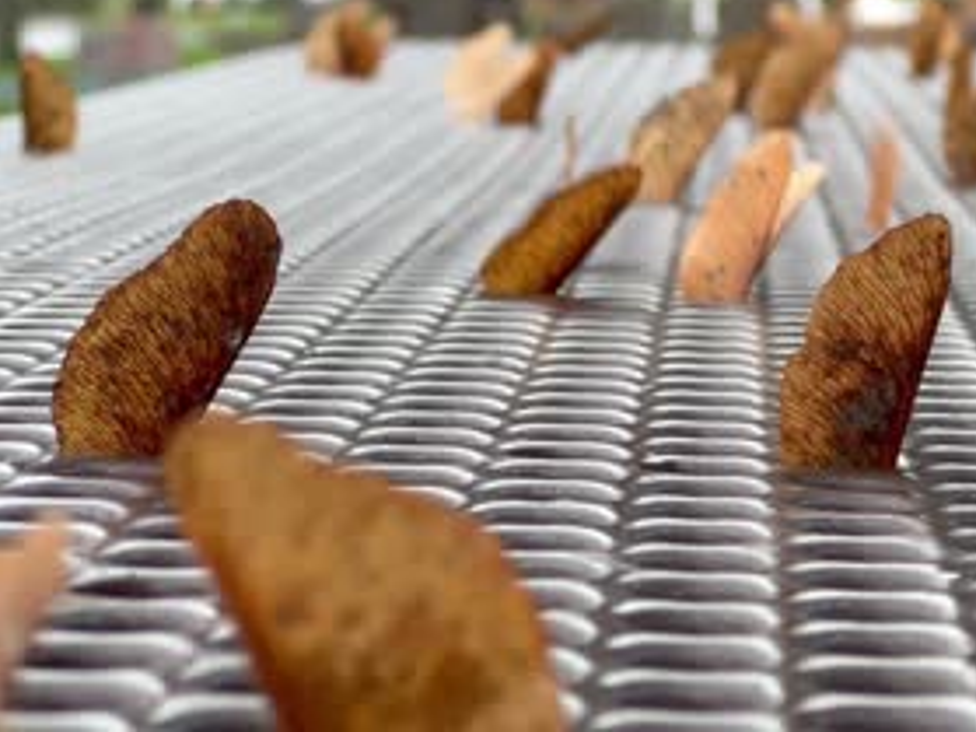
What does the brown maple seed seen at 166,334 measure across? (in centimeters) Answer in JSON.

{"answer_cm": 1.3}

